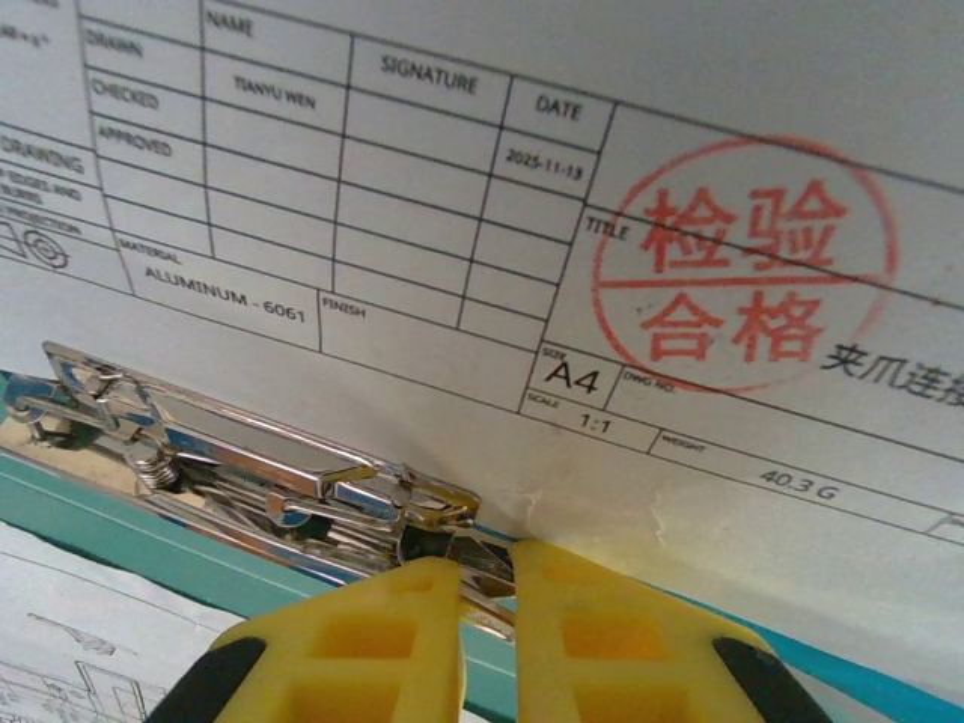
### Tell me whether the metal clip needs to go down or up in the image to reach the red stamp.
Up

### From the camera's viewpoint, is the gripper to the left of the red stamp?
Yes

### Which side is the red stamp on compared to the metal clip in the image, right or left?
Right

